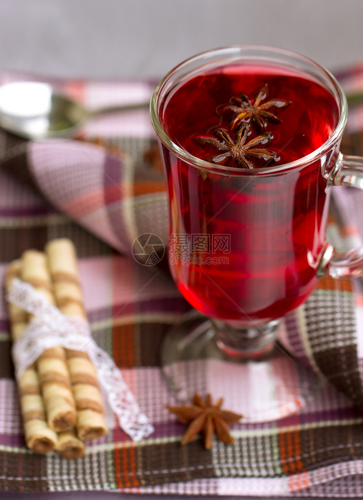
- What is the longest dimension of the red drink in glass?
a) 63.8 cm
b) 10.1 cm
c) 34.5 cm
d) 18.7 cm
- b
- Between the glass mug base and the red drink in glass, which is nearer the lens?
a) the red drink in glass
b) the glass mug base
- a
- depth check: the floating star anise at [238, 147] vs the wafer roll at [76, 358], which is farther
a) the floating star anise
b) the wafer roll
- b
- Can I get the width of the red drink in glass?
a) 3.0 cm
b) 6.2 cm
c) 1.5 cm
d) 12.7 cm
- b
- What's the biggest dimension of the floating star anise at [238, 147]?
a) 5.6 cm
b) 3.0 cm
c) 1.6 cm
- b
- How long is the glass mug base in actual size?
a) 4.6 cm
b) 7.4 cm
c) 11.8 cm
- b
